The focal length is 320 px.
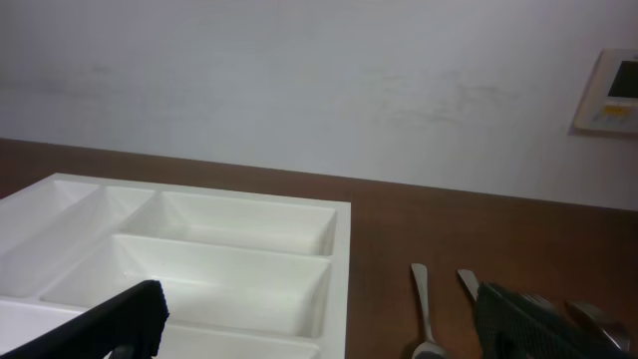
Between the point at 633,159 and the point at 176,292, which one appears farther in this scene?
the point at 633,159

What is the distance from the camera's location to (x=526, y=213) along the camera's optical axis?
1.793ft

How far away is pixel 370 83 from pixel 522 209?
1.137 feet

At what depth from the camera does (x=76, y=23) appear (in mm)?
598

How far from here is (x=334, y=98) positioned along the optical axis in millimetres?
584

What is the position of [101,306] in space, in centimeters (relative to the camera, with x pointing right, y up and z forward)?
(-5.0, -3.0, 7.4)

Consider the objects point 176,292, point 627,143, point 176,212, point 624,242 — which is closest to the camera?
point 176,292

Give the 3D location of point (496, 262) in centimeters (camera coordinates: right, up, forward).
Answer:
(23.7, -11.1, 42.0)

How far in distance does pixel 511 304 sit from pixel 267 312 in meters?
0.283

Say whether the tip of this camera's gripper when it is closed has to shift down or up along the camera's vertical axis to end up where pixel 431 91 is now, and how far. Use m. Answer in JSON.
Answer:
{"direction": "up", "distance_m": 0.184}

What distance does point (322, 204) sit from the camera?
1.412 feet

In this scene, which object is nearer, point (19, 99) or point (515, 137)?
point (515, 137)

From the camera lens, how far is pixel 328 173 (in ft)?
2.109

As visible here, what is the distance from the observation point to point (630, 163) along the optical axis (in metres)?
0.546

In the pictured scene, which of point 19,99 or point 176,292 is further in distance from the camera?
point 19,99

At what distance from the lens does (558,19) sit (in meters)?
0.482

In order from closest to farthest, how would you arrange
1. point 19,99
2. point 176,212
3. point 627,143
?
point 176,212
point 627,143
point 19,99

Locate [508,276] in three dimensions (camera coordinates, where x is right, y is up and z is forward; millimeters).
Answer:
(238, -122, 397)

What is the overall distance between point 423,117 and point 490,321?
52.9 cm

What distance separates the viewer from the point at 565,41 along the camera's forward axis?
19.38 inches

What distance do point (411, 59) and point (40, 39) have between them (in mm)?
700

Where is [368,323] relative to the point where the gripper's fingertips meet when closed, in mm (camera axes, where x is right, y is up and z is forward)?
(52, -109, 224)

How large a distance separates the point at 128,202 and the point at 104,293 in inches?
6.02

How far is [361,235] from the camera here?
0.459 metres

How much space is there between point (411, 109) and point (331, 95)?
144 mm

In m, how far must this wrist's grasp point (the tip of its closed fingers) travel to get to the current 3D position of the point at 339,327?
0.180

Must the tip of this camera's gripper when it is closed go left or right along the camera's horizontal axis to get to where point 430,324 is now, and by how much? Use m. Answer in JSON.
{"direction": "right", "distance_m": 0.114}
